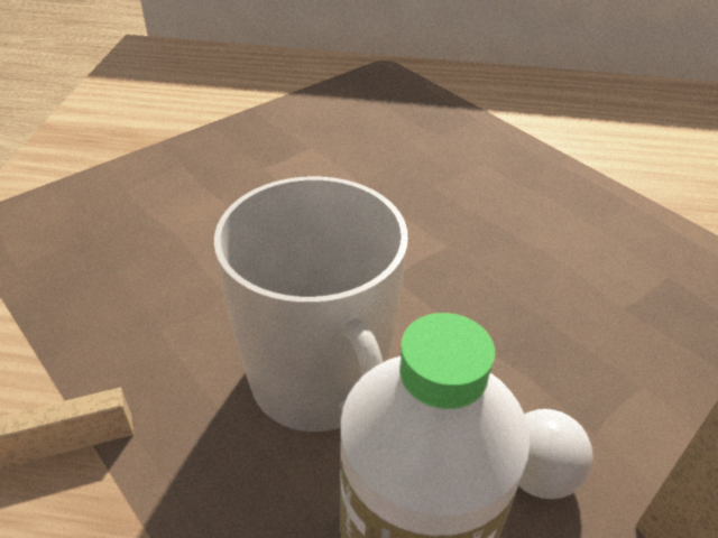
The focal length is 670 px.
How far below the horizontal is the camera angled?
43 deg
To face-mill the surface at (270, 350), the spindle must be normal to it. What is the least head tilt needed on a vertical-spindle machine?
87 deg
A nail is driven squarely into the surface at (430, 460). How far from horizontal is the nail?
36 deg
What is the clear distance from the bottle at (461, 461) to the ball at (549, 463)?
2 cm
